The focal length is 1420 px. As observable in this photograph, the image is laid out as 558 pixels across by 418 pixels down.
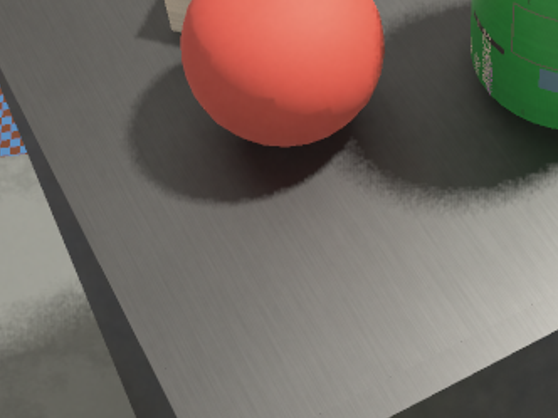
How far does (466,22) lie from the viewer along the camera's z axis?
0.594m

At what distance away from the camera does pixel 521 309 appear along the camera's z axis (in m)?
0.513

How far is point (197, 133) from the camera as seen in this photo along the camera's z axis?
1.883 feet

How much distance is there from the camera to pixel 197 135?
57.4 cm

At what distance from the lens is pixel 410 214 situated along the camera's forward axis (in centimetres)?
54.2

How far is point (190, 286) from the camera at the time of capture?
21.02 inches

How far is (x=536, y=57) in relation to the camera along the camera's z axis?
0.521m

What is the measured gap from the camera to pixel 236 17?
0.516 meters

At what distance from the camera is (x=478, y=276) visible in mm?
523
